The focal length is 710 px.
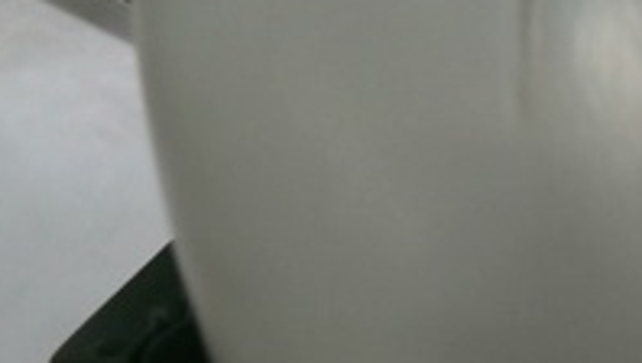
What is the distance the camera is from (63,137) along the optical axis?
0.32 metres

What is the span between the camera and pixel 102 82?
1.118ft

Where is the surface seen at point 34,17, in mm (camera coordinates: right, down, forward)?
(-136, -79, 379)

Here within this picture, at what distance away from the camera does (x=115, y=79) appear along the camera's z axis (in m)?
0.34

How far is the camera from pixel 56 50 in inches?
14.14

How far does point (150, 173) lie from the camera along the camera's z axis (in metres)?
0.30

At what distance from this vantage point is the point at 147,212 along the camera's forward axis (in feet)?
0.94

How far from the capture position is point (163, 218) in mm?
284

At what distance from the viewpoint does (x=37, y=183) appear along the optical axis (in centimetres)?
30.4

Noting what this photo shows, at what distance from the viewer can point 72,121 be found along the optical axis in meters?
0.33
